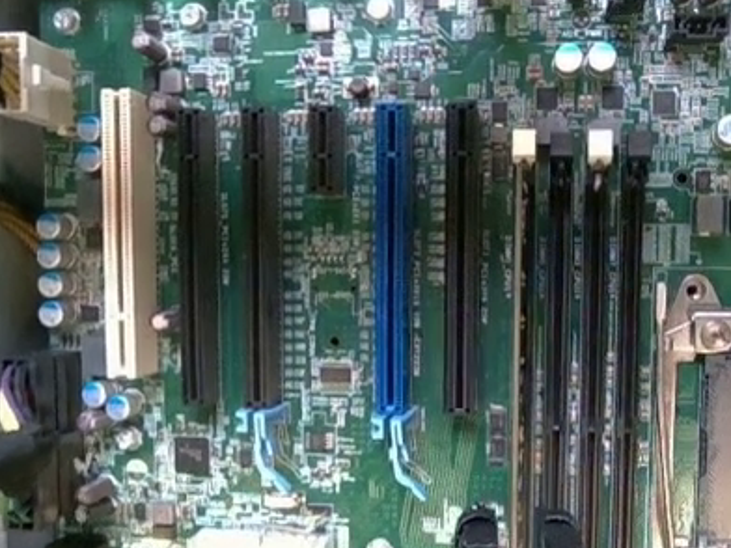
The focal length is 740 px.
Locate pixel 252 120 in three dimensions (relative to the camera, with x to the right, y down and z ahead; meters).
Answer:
(-0.032, -0.045, 0.225)

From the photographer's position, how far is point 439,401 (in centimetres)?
22.0

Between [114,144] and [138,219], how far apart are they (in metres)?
0.02

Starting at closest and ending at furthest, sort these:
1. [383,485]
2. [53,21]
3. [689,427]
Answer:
[689,427] < [383,485] < [53,21]

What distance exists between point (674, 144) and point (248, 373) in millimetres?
142

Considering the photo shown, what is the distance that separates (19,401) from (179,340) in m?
0.05

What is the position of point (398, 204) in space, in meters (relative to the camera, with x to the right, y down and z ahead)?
(0.010, -0.020, 0.214)

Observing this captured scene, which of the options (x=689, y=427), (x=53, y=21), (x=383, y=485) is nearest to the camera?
(x=689, y=427)

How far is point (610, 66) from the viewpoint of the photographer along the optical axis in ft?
0.66

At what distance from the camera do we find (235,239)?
235 mm

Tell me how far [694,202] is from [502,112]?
6.1cm

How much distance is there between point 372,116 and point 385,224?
3.4 centimetres

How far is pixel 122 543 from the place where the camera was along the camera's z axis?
0.24 meters

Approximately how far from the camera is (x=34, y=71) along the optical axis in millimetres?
227

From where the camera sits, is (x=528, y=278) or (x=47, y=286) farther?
(x=47, y=286)

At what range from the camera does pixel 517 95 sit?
215 millimetres

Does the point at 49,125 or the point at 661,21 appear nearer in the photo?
the point at 661,21

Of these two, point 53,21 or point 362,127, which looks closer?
point 362,127

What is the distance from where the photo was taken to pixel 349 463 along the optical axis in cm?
22.7

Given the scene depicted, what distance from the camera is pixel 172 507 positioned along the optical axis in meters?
0.24

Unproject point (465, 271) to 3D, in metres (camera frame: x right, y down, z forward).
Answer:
(0.030, -0.001, 0.216)

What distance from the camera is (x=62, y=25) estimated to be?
0.25 metres

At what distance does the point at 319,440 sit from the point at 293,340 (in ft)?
0.11
